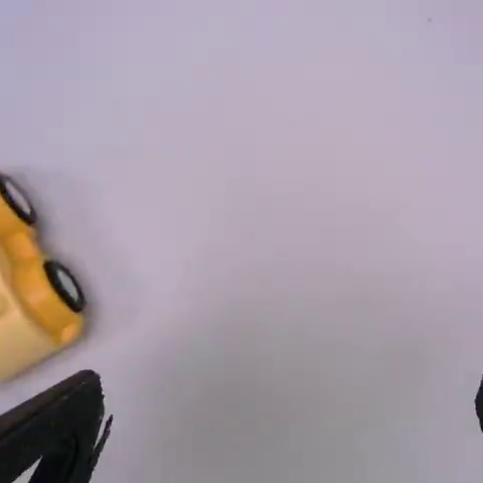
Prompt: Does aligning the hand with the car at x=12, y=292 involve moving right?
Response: no

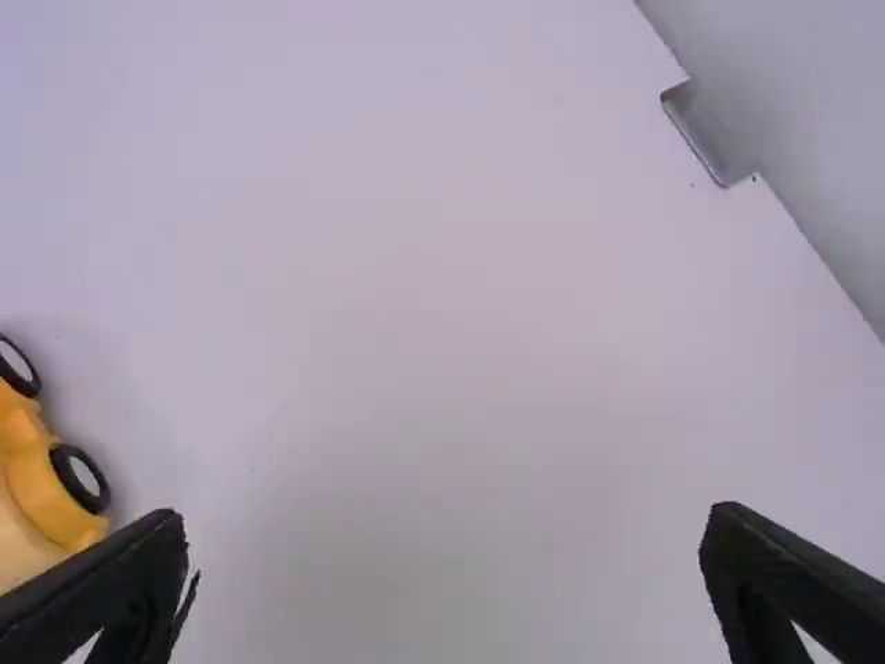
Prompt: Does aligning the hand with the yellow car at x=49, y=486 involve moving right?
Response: no

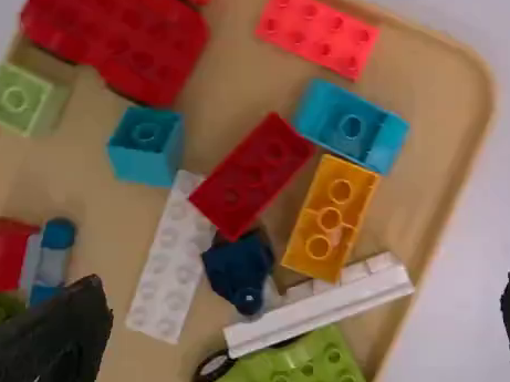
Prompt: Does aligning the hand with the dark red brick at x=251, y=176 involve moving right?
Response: no

